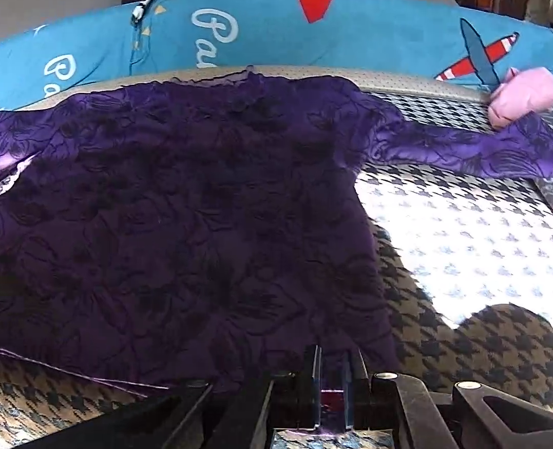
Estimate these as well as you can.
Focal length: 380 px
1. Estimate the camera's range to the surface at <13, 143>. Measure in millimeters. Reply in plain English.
The surface at <13, 143> lies at roughly 437 millimeters from the camera.
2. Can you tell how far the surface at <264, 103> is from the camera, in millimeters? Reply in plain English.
In this image, the depth of the surface at <264, 103> is roughly 504 millimeters.
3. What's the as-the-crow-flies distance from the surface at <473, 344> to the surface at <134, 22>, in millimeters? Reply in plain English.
Going straight from the surface at <473, 344> to the surface at <134, 22> covers 703 millimeters.
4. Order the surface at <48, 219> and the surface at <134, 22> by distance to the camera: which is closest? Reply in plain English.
Of the surface at <48, 219> and the surface at <134, 22>, the shallower in depth is the surface at <48, 219>.
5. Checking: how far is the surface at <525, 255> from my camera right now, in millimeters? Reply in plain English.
The estimated depth of the surface at <525, 255> from the camera is 283 millimeters.
